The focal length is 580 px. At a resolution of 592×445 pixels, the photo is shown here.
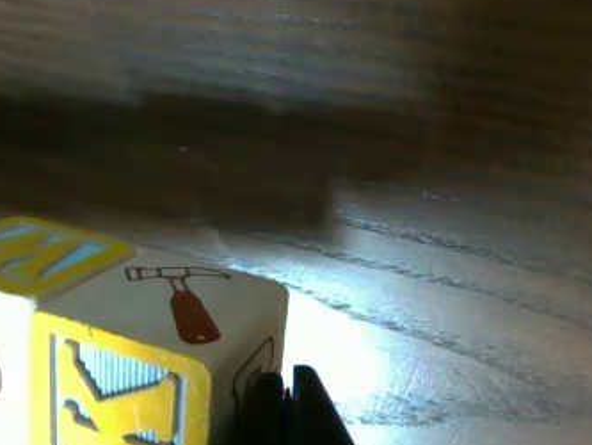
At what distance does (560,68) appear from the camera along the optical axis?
4.40 inches

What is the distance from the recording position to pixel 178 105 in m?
0.131

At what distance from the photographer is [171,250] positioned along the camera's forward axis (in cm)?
14.2

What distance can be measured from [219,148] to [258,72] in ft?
0.065

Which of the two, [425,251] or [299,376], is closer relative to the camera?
[299,376]

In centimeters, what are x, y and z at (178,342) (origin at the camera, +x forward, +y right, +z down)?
(8.4, -1.7, 1.8)

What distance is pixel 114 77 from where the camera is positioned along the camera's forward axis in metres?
0.132

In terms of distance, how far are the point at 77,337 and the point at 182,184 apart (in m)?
0.057

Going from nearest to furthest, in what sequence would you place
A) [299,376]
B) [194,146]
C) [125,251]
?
[299,376] → [125,251] → [194,146]

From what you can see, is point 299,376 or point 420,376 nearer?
point 299,376

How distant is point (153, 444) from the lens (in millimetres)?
85

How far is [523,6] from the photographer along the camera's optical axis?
0.110 m

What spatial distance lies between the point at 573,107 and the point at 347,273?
0.058m

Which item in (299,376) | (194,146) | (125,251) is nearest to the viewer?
(299,376)

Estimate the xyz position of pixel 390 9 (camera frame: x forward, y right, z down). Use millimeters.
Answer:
(115, 19, -43)

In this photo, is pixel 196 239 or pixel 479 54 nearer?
pixel 479 54

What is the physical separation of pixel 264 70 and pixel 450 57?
39 millimetres

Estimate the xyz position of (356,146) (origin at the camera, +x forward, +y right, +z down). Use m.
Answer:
(0.125, 0.013, -0.016)

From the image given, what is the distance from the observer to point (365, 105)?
122mm

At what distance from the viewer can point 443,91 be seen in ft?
0.386

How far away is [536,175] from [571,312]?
0.102 feet

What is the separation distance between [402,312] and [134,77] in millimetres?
82

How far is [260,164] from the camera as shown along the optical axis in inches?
5.14
